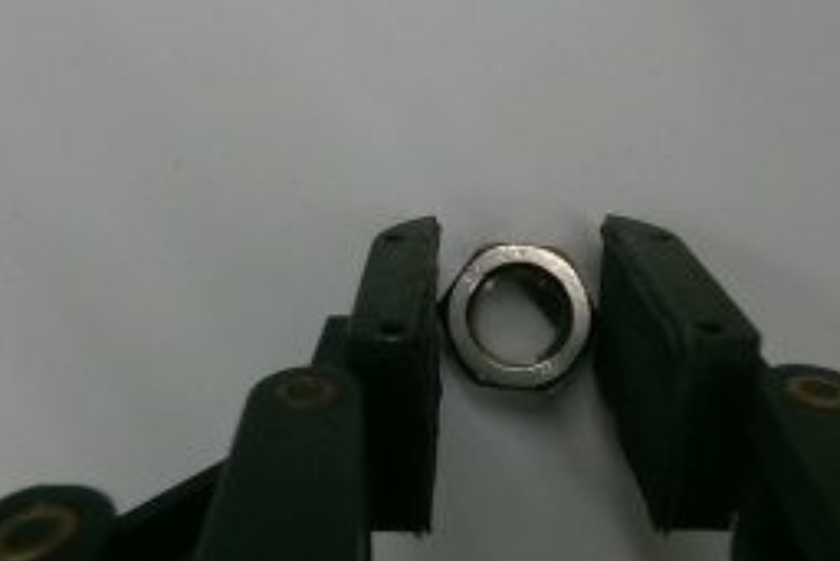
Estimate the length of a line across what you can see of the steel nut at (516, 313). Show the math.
Actual size ≈ 2.0 cm
Endpoints: (516, 244), (516, 388)
Size in the image = 388 - 244 = 144 px
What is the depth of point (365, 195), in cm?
11.8
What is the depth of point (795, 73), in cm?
11.5
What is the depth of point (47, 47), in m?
0.127
